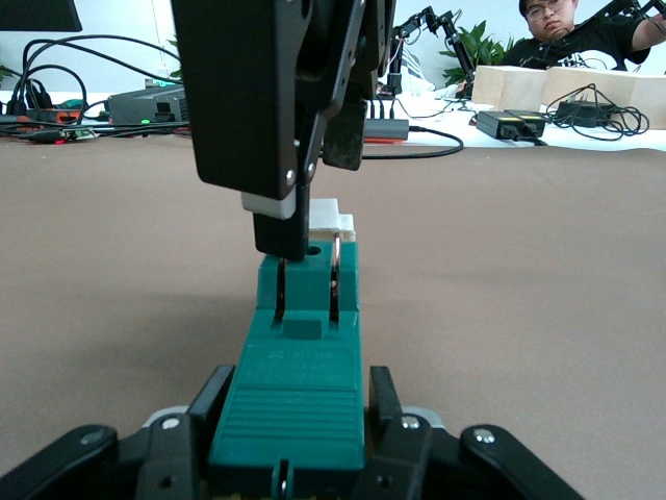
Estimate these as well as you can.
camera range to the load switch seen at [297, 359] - 14.1 centimetres
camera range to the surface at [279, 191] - 12.5 centimetres
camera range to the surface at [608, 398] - 16.7 centimetres
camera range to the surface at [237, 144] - 11.9 centimetres
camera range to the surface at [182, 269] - 25.9 centimetres
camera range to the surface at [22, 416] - 15.6 centimetres
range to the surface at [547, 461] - 14.1 centimetres
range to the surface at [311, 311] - 16.0 centimetres
